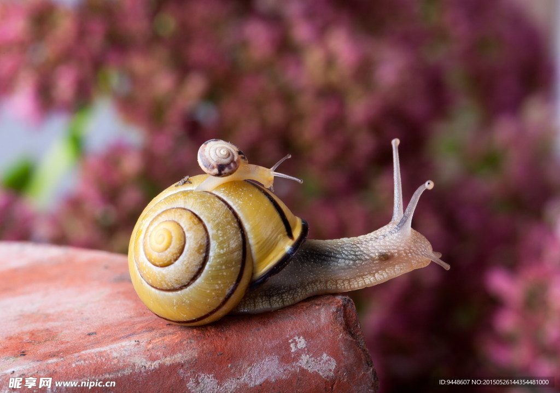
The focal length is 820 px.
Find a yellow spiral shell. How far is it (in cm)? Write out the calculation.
Position in the image: (209, 247)
Opposite edges: (133, 282), (289, 212)
Span in pixels = sqrt((289 - 133)^2 + (282 - 212)^2) = 171 px
True span: about 2.1 cm
Depth = focal length * true span / span in pixels = 820 * 2.1 / 171 = 10.1 cm
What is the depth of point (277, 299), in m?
0.105
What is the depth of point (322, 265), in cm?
10.6
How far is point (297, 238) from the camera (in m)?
0.103
